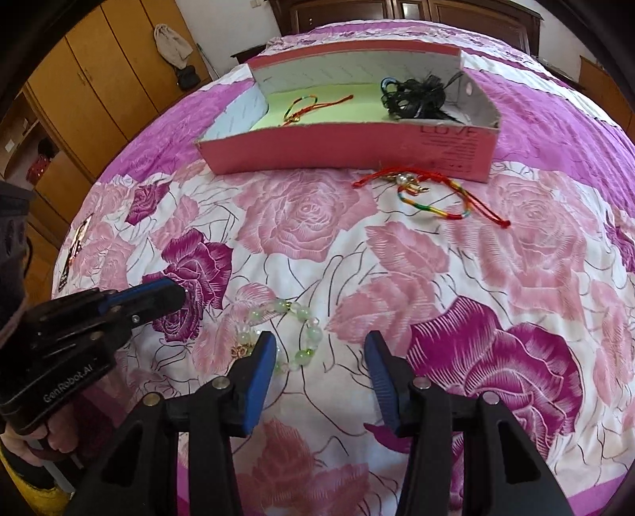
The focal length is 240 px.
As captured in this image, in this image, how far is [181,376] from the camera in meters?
0.133

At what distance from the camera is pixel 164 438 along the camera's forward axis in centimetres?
5.2

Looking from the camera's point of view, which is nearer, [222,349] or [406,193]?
[222,349]

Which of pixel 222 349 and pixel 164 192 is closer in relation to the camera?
pixel 222 349

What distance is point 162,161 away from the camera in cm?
30.4

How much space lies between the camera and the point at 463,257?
0.414 ft

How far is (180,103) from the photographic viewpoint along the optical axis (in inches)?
19.40

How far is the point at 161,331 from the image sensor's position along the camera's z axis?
15.2cm

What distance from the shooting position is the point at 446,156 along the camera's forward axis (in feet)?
0.482

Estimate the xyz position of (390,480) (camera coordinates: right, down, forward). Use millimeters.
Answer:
(33, 93, 79)

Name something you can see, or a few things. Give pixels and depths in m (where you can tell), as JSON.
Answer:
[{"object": "woven string bracelet", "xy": [313, 105]}, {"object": "pale green bead bracelet", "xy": [286, 333]}, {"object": "dark headboard", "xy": [397, 15]}, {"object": "pink box", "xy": [317, 149], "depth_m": 0.175}]

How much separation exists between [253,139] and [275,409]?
0.647ft

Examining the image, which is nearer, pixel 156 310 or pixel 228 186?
pixel 156 310

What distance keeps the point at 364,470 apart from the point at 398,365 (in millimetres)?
55

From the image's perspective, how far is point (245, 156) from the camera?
198 millimetres

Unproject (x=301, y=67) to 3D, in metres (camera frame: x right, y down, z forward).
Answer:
(-0.022, -0.268, 0.226)

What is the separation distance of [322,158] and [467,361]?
6.99 inches

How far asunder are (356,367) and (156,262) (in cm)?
18.6
